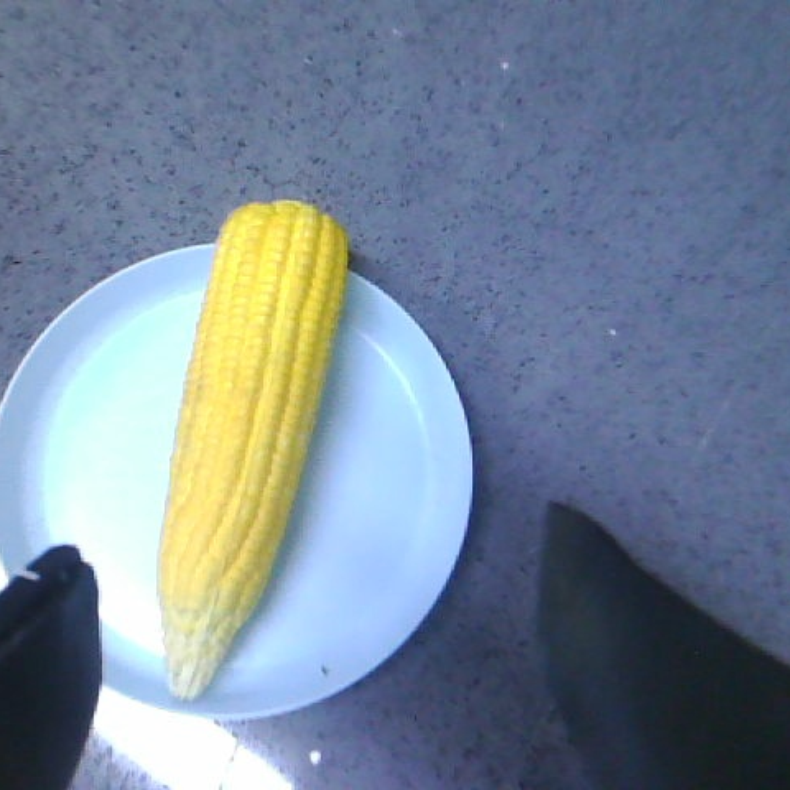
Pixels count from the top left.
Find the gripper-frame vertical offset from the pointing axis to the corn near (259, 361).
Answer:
2.1cm down
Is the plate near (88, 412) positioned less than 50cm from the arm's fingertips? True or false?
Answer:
true
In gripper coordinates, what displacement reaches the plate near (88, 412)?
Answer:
9.2cm left, 5.7cm down and 20.0cm forward
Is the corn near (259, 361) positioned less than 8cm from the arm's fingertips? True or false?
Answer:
false
